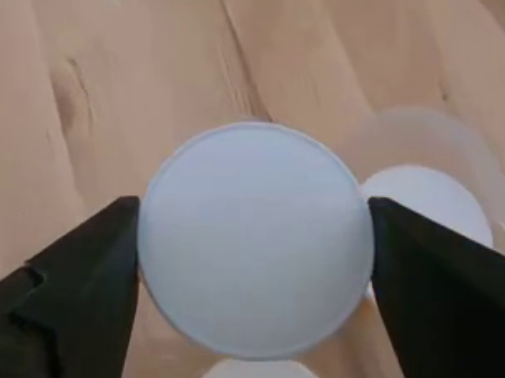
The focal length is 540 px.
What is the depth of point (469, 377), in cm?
7.1
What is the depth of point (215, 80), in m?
0.254
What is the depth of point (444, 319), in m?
0.077
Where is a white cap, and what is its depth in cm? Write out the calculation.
Pixel: (254, 219)
Edge pixels: (255, 123), (255, 358)
Size in the image = 358 − 123 = 235 px
Actual size ≈ 4.3 cm
Distance = focal length × actual size ÷ size in the image = 540 × 4.3 ÷ 235 = 9.9 cm
